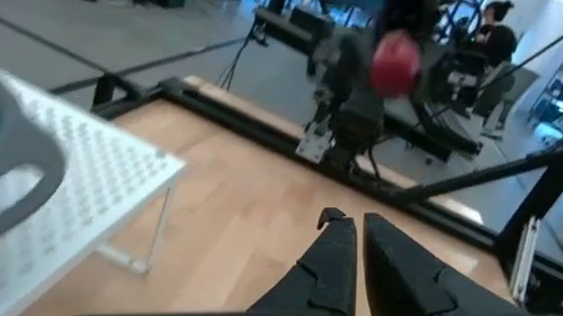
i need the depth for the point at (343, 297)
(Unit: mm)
63mm.
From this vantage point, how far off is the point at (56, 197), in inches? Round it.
11in.
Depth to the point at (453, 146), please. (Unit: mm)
1037mm.
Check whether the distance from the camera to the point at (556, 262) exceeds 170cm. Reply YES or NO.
NO.
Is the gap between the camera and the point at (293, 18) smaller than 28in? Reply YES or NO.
NO.
